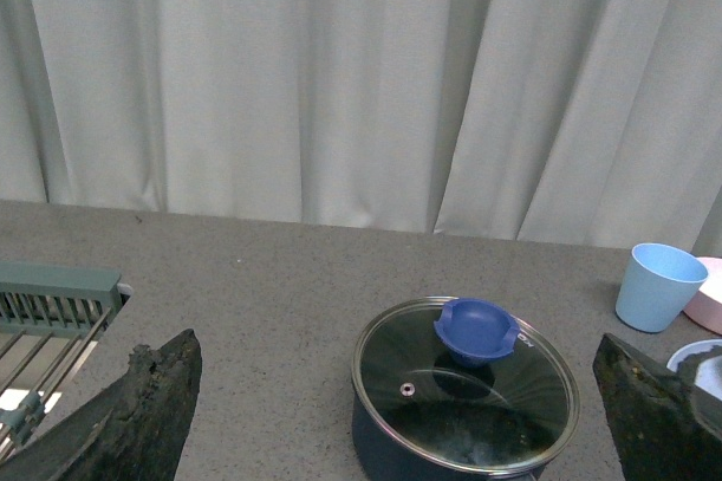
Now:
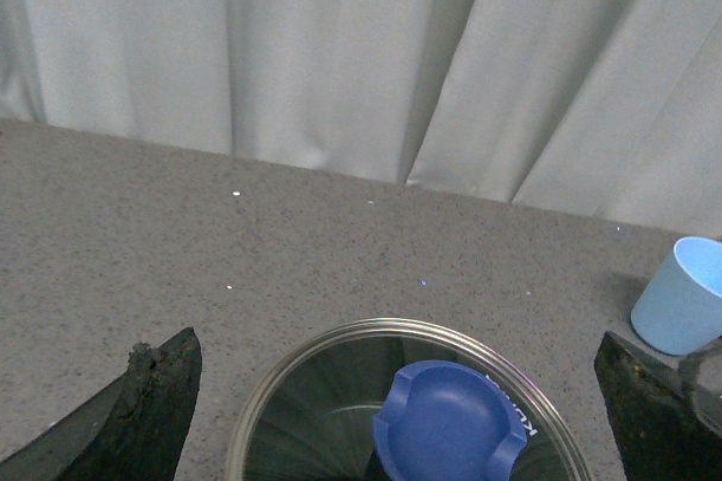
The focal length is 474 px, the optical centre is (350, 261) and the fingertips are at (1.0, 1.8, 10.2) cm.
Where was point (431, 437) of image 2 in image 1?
[467, 334]
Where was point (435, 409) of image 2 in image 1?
[467, 322]
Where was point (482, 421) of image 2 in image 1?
[494, 324]
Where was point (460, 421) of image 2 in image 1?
[482, 327]
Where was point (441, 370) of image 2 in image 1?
[468, 302]
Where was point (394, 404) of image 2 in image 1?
[445, 318]
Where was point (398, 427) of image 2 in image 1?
[448, 329]
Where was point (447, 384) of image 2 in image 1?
[472, 309]
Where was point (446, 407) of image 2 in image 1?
[473, 321]
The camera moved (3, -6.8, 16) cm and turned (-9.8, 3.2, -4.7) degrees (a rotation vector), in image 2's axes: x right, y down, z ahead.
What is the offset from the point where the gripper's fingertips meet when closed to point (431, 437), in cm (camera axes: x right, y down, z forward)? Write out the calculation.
Match in image 1: (467, 334)
Lens distortion: small
Without the rotation = (467, 334) rotated by (9.8, -3.2, 4.7) degrees = (435, 260)
Parallax in y = 260 - 437 = -177 px
Pixels from centre = 260 - 261 = -1 px
Depth = (focal length × move down - pixels from centre × move ahead) / parallax = (474 × (-6.8) - (-1) × 16) / (-177) = (-3223.2 - (-16)) / (-177) = -3207.2 / (-177) = 18.1 cm
Right of the camera = (x - centre x) × depth / focal length = (431 - 350) × 18.1 / 474 = 3.1 cm
Down from the camera = (y - centre y) × depth / focal length = (437 - 261) × 18.1 / 474 = 6.7 cm
From the fingertips = (right, down, depth) - fingertips = (3.1, 6.7, 18.1) - (1.0, 1.8, 10.2) = (2.1, 4.9, 7.9) cm
Between the fingers? no
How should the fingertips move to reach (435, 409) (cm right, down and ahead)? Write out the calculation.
Match in image 1: (467, 322)
Lens distortion: small
Without the rotation = (467, 322) rotated by (9.8, -3.2, 4.7) degrees = (436, 249)
Parallax in y = 249 - 409 = -160 px
Pixels from centre = 249 - 261 = -12 px
Depth = (focal length × move down - pixels from centre × move ahead) / parallax = (474 × (-6.8) - (-12) × 16) / (-160) = (-3223.2 - (-192)) / (-160) = -3031.2 / (-160) = 18.9 cm
Right of the camera = (x - centre x) × depth / focal length = (435 - 350) × 18.9 / 474 = 3.4 cm
Down from the camera = (y - centre y) × depth / focal length = (409 - 261) × 18.9 / 474 = 5.9 cm
From the fingertips = (right, down, depth) - fingertips = (3.4, 5.9, 18.9) - (1.0, 1.8, 10.2) = (2.4, 4.1, 8.7) cm
Between the fingers? no
